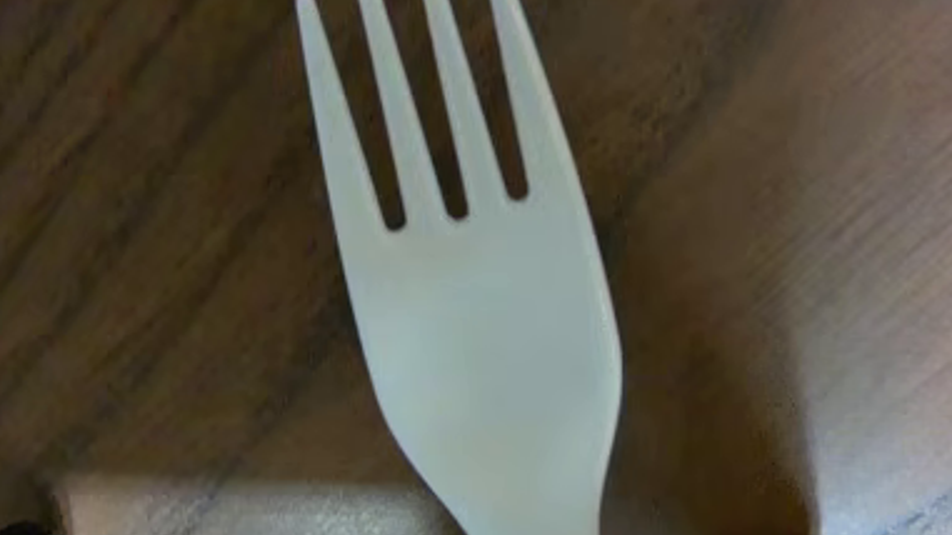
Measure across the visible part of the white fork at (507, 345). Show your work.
Real size ≈ 2.7 cm
Edges: (372, 382), (617, 317)
Size in the image = √((617 - 372)² + (382 - 317)²) = 253 px
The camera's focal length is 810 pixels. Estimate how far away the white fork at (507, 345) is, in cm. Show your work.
Distance from the camera = focal length · real size / size in the image = 810 · 2.7 / 253 = 8.6 cm
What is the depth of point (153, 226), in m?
0.09
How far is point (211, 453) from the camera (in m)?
0.09
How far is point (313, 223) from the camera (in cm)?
8.6
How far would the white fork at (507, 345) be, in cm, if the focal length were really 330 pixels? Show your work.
Distance from the camera = focal length · real size / size in the image = 330 · 2.7 / 253 = 3.5 cm
